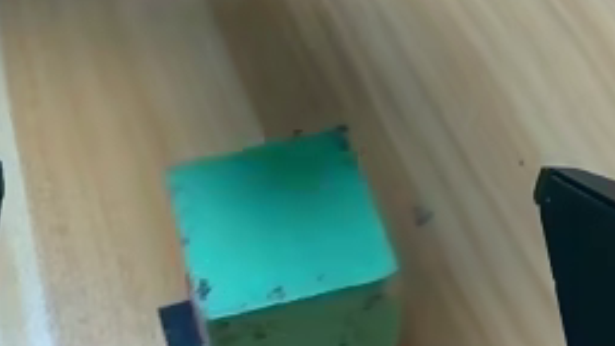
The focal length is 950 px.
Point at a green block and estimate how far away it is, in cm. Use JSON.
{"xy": [287, 248], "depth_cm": 19.3}
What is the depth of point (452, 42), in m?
0.326
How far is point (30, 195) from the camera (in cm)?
30.5
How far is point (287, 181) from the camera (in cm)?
20.5
